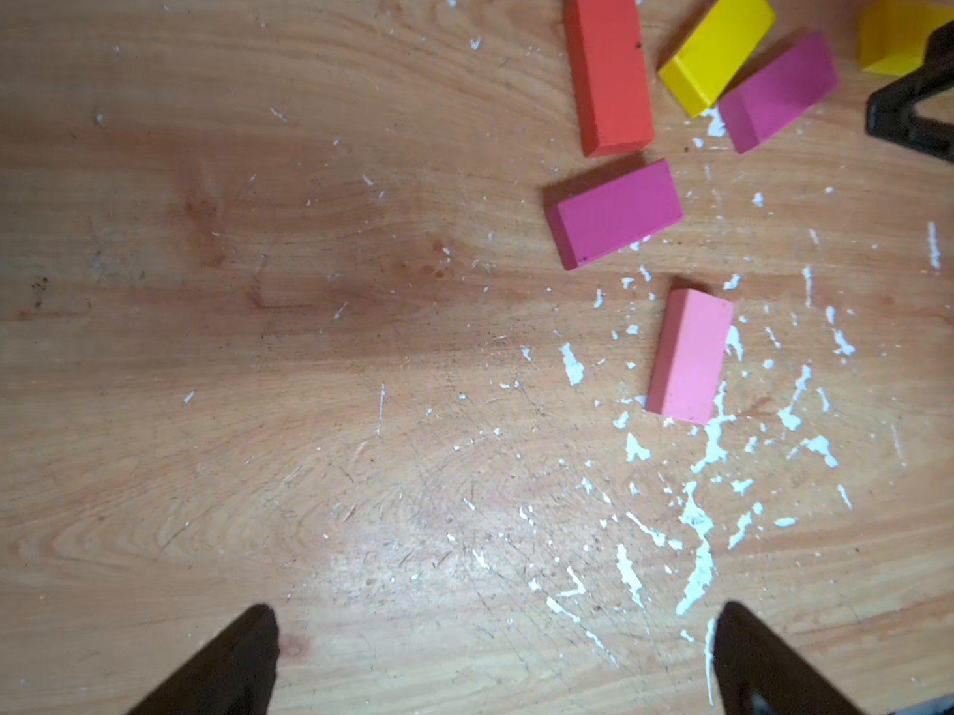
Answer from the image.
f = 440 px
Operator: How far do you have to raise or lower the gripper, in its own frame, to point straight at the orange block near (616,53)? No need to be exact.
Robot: Up: 12 cm
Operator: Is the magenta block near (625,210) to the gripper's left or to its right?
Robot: Right
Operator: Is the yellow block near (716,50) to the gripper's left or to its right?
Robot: Right
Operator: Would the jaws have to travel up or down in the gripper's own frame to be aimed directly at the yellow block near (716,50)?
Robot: Up
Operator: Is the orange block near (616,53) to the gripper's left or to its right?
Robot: Right
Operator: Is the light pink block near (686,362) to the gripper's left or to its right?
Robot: Right
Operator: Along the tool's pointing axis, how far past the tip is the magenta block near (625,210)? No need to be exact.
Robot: 15 cm
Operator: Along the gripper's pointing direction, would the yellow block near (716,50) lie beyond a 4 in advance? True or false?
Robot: True
